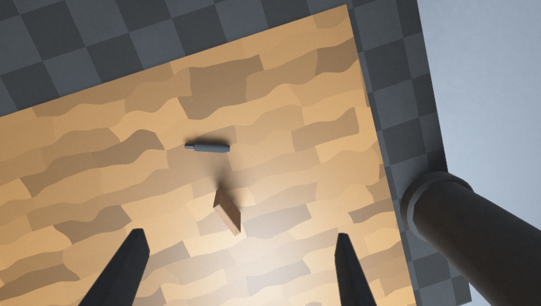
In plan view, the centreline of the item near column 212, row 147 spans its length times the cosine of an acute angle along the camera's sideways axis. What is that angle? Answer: 5 deg
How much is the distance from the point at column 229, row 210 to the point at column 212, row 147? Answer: 7 cm
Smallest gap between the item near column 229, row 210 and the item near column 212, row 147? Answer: 4 cm
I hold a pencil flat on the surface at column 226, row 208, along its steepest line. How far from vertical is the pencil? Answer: 1 deg
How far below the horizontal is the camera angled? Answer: 75 deg
